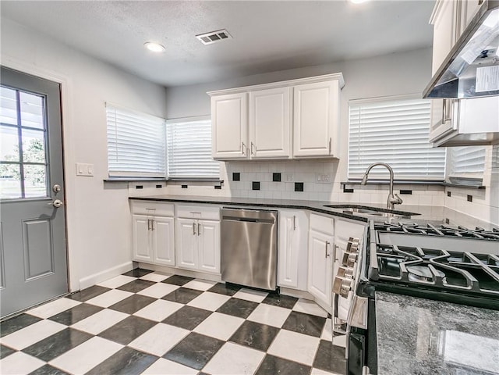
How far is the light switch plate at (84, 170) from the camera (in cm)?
263.9
